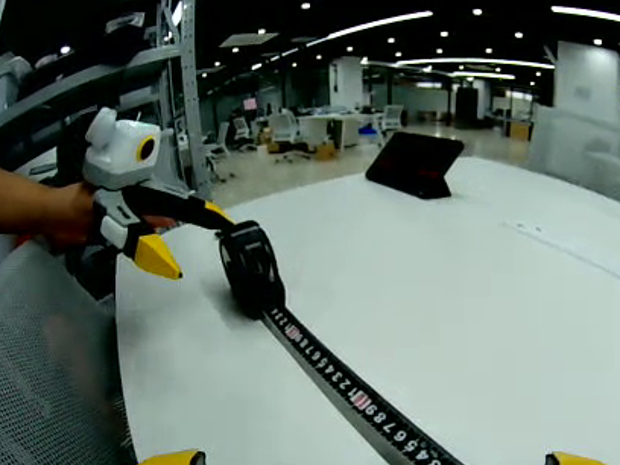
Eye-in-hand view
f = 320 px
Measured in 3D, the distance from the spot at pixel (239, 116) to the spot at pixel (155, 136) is 595 cm.
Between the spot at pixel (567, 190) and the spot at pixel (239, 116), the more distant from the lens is the spot at pixel (239, 116).
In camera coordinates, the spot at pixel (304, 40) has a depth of 526 cm.
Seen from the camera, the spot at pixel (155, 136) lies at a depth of 30 cm.
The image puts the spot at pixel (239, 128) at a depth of 554 cm.
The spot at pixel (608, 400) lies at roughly 15 cm from the camera.
